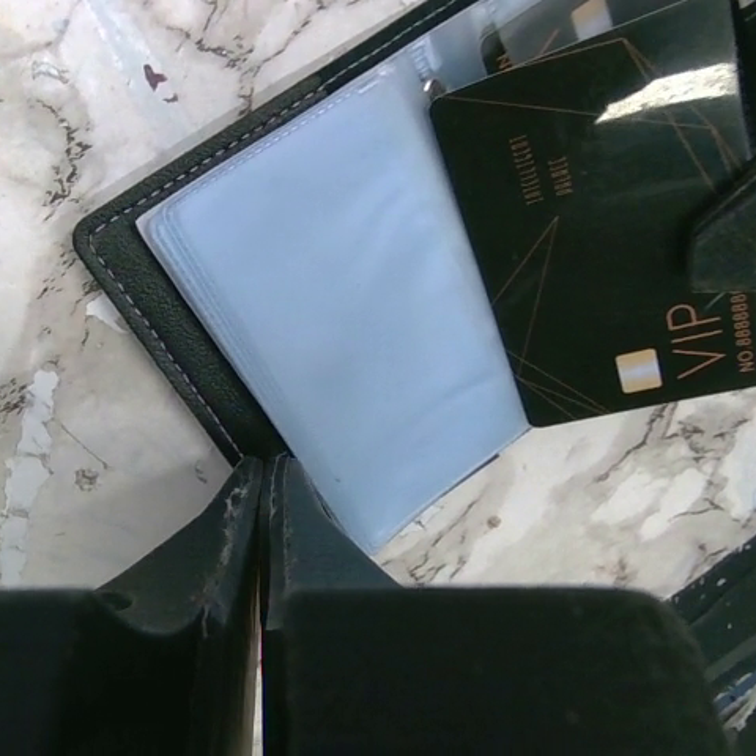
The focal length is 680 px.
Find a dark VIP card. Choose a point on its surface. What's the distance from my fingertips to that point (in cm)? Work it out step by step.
Where the fingertips would meet: at (270, 472), depth ≈ 14.9 cm
Dark VIP card: at (596, 140), depth ≈ 13.8 cm
Ahead = object depth - fingertip depth = 13.8 - 14.9 = -1.1 cm
Right of the fingertips ≈ 6.7 cm
Down from the fingertips ≈ -6.9 cm
Distance = sqrt(ahead^2 + right^2 + down^2) = sqrt((-1.1)^2 + 6.7^2 + (-6.9)^2) = 9.7 cm
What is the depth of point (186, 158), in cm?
13.5
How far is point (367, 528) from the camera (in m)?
0.166
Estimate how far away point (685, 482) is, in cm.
21.0
